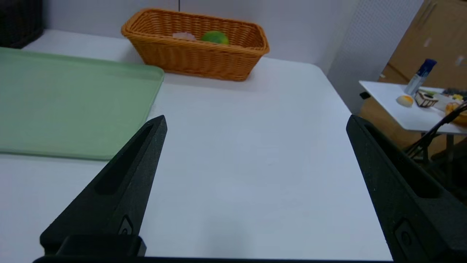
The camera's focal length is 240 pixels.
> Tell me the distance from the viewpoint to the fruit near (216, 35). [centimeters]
Roughly 56.2 centimeters from the viewpoint.
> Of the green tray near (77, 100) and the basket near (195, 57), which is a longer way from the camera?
The basket sits farther back.
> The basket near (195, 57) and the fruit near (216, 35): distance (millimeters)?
Looks like 116 millimeters.
